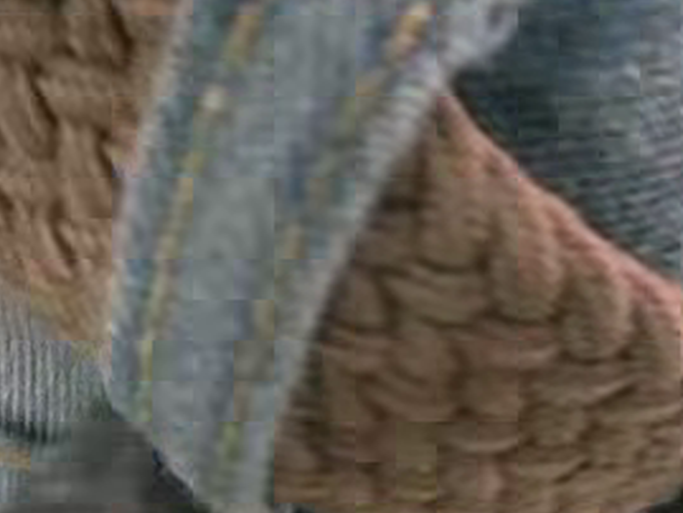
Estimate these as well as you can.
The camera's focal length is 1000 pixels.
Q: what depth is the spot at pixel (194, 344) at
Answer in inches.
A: 3 in
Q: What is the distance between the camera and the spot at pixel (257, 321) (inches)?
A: 3 in
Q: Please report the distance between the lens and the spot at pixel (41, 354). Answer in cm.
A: 9 cm
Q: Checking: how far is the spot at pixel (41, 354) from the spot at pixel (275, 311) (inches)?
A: 1 in
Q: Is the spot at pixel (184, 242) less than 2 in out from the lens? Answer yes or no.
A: No
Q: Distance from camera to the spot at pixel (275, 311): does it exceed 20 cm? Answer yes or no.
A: No
